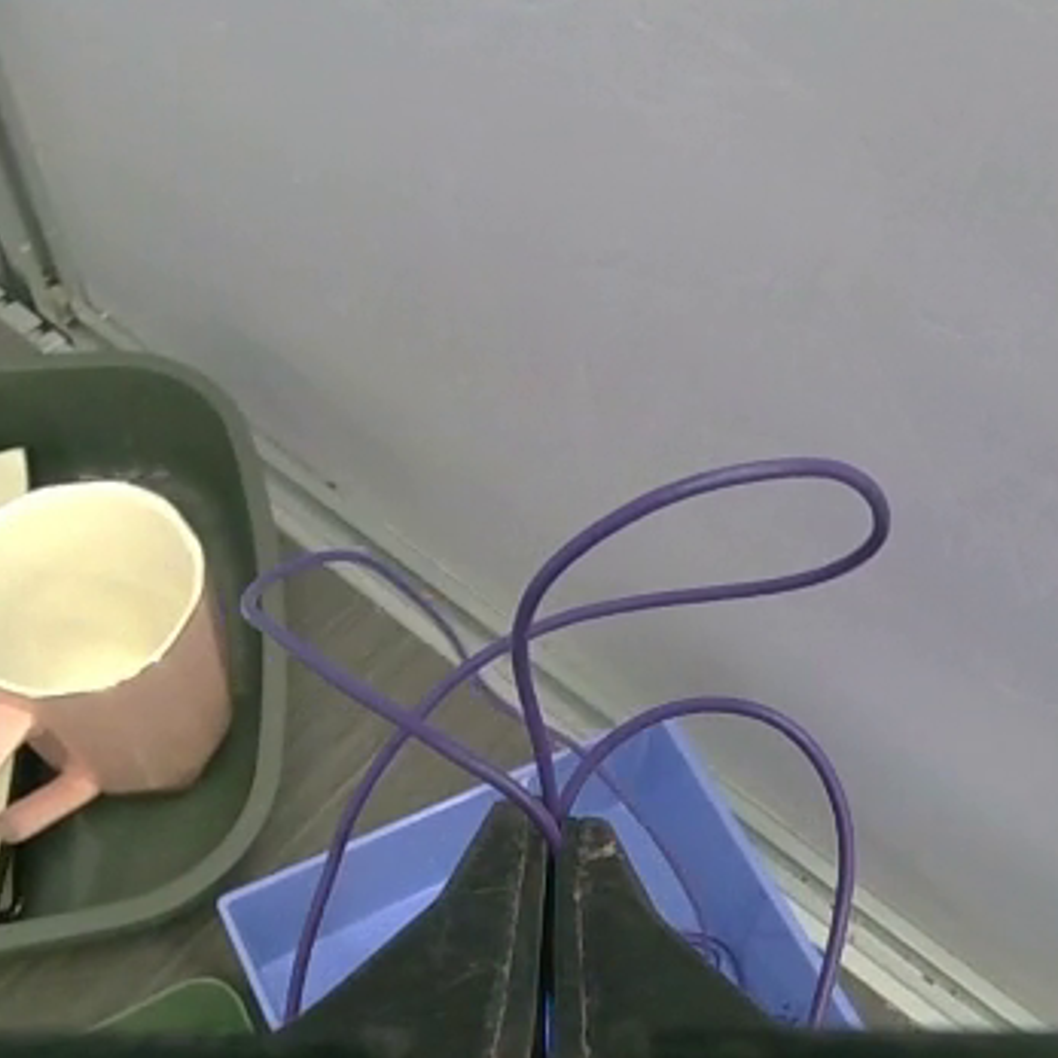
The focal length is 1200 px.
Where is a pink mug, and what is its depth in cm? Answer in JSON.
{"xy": [74, 611], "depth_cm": 39.9}
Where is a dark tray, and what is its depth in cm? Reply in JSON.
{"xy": [96, 416], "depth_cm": 51.2}
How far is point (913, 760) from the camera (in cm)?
44.2
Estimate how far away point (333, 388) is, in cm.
53.4
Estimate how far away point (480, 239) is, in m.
0.40
